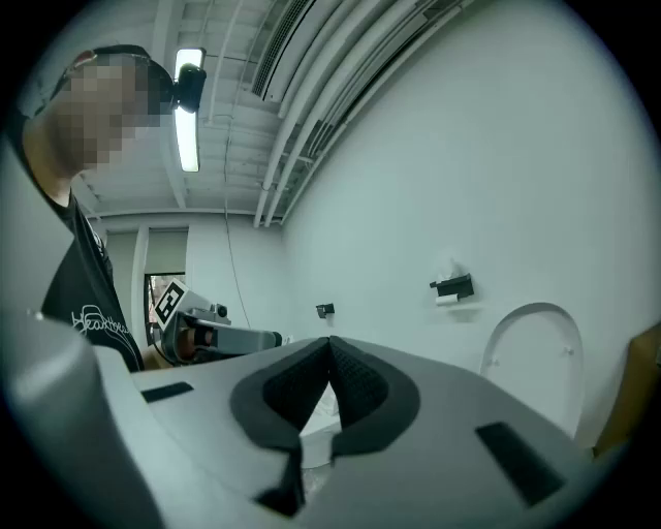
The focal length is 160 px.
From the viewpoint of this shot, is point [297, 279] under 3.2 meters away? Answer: Yes
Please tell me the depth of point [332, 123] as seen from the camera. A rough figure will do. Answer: Approximately 1.2 meters
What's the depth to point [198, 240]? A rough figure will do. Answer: Approximately 2.0 meters
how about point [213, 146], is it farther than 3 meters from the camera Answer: No
